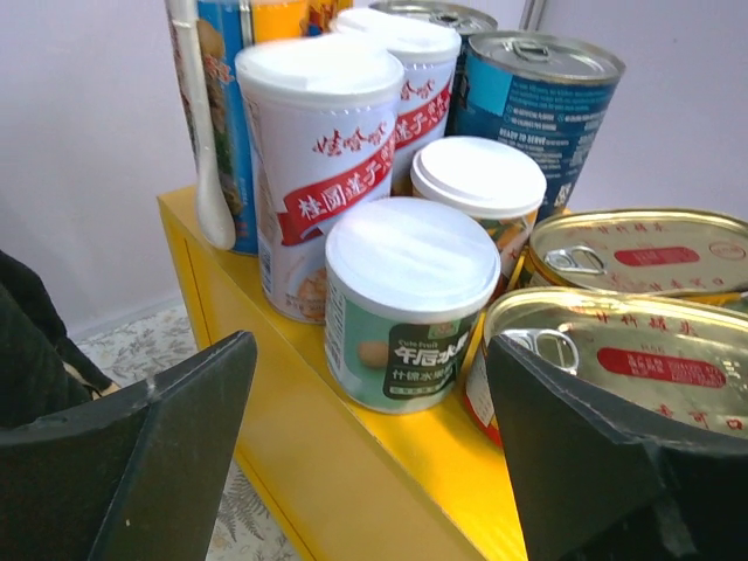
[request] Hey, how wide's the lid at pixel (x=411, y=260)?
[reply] 66 mm
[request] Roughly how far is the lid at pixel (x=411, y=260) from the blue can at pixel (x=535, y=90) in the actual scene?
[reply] 125 mm
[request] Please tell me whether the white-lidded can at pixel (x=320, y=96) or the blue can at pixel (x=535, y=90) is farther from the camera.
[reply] the blue can
